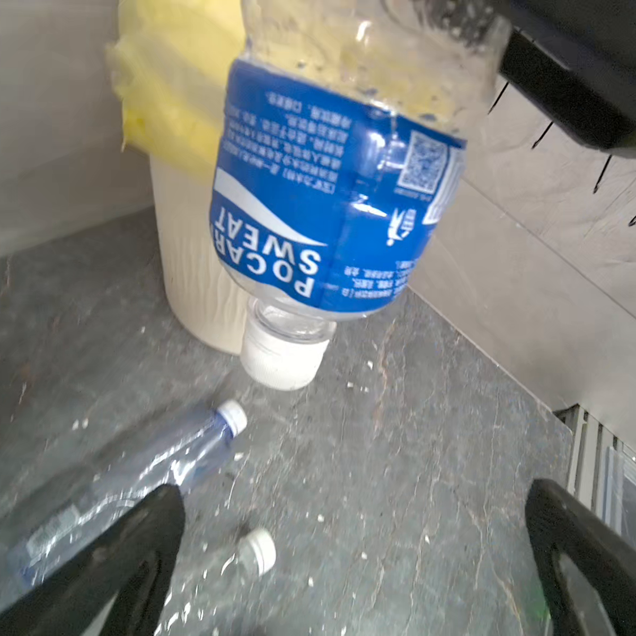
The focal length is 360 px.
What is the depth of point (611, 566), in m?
0.066
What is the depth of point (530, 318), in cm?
60.8
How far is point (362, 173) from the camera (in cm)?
7.9
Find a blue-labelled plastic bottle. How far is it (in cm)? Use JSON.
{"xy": [362, 82], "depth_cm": 7.5}
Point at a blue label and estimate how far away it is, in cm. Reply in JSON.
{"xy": [337, 179], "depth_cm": 7.9}
